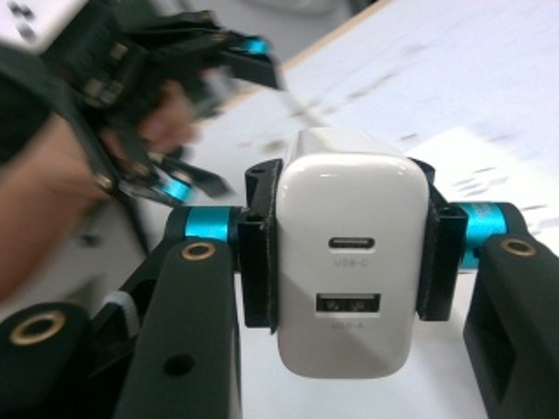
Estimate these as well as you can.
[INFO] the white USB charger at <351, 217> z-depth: 8.5 centimeters
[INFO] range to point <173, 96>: 27.0 centimeters
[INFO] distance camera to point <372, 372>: 9.5 centimeters
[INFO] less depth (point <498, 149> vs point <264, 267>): point <264, 267>
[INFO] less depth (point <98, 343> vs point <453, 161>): point <98, 343>
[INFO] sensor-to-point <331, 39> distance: 59.5 centimeters
